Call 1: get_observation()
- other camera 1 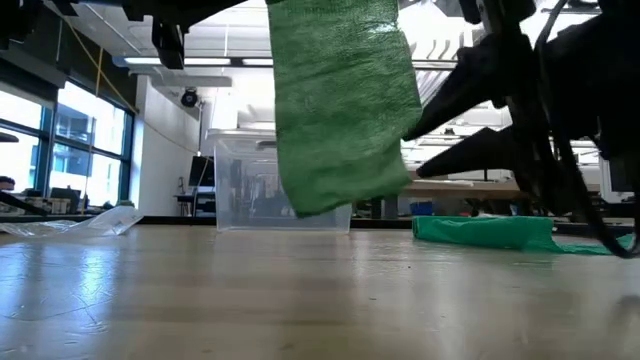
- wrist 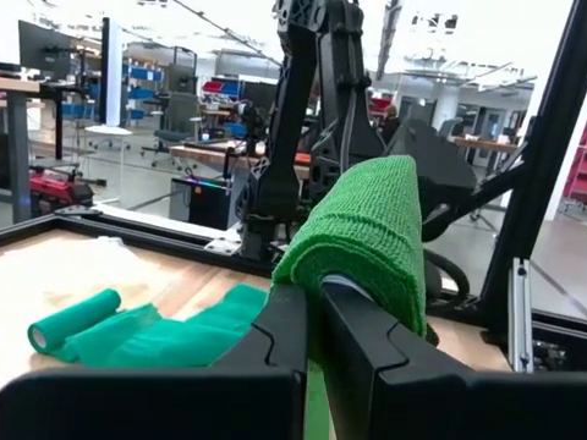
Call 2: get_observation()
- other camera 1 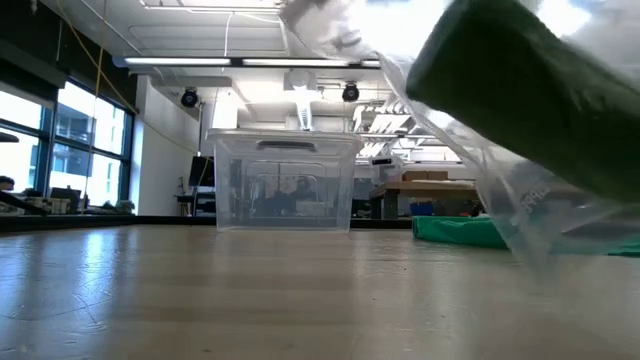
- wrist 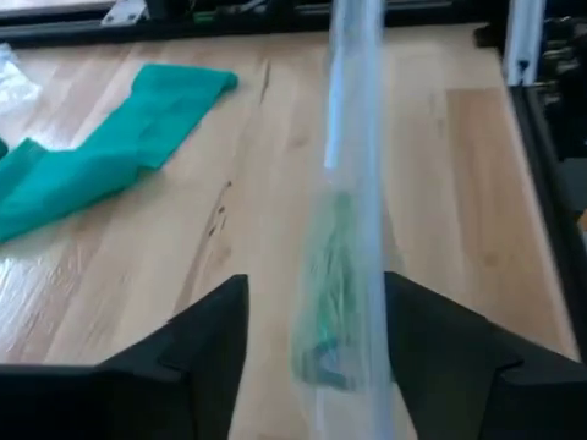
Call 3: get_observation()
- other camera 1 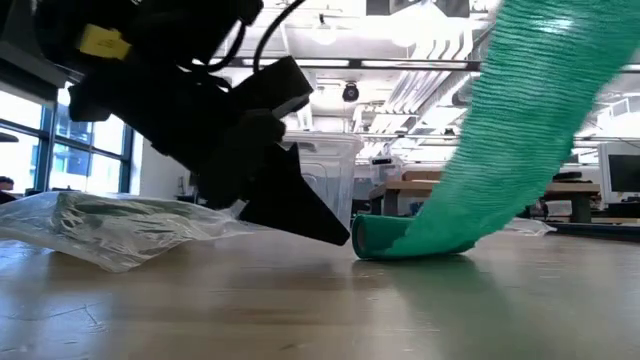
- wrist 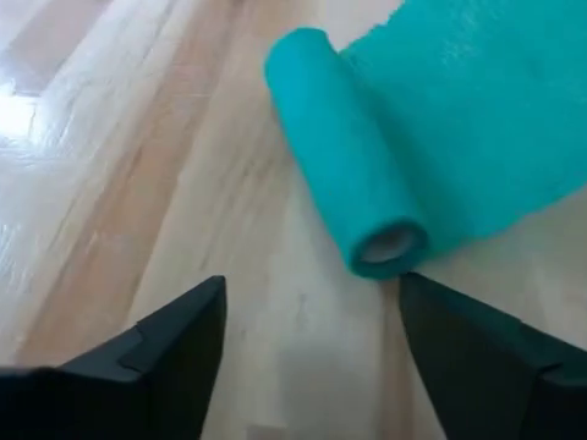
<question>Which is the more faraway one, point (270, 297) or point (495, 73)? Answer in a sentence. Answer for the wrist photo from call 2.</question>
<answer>Point (495, 73) is deeper.</answer>
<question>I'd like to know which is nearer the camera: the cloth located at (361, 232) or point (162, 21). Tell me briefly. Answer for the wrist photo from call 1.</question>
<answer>Should be the cloth located at (361, 232).</answer>
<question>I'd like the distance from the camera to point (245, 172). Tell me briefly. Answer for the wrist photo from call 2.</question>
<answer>Roughly 13.2 inches from the viewpoint.</answer>
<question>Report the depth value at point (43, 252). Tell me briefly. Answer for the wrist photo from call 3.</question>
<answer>About 5.4 inches from the camera.</answer>
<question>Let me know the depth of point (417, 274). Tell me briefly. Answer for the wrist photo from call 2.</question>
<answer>Looks like 10.3 inches.</answer>
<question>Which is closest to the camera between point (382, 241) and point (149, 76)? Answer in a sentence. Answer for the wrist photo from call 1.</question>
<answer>Point (382, 241) is nearer the lens.</answer>
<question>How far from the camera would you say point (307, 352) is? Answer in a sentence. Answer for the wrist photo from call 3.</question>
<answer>Point (307, 352) sits about 4.6 inches away.</answer>
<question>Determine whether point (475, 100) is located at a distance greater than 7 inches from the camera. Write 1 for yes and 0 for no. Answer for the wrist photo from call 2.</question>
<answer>1</answer>
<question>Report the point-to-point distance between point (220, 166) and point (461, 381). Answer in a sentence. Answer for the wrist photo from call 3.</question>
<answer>The distance is about 4.5 inches.</answer>
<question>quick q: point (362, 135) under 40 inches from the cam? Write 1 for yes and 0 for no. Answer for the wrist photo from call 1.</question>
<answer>1</answer>
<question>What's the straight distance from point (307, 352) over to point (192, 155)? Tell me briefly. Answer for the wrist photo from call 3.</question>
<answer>Estimated: 3.6 inches.</answer>
